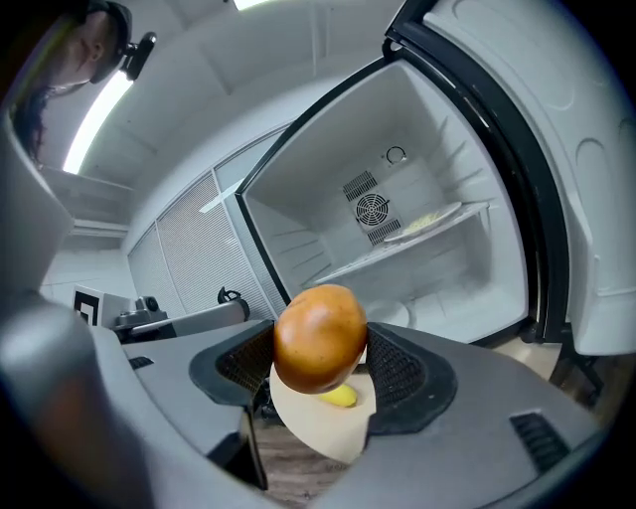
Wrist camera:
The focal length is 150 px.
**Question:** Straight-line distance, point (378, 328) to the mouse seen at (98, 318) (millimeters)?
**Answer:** I can't tell, because I don't see any mouse.

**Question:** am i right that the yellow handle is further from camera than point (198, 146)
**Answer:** I can't answer that: there isn't a yellow handle in the photo.

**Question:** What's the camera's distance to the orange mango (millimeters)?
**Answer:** 73 mm

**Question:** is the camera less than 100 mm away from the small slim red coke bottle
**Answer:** I don't see the small slim red coke bottle anywhere in the frame.

